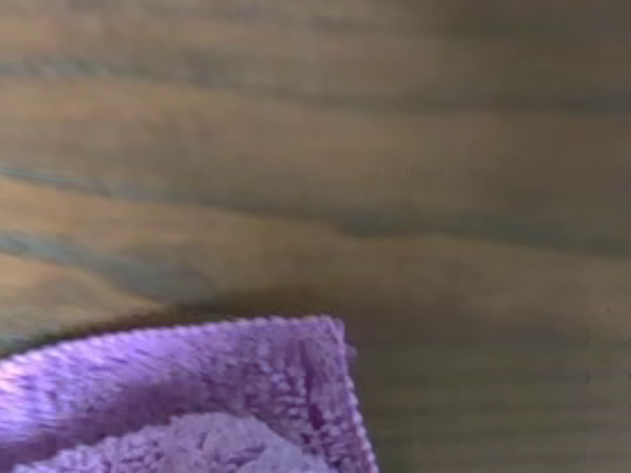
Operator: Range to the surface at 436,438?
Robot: 14.2 cm
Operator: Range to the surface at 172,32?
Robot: 15.0 cm
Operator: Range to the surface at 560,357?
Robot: 14.9 cm
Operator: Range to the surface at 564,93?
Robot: 15.9 cm
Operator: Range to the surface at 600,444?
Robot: 14.7 cm
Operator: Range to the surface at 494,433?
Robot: 14.4 cm
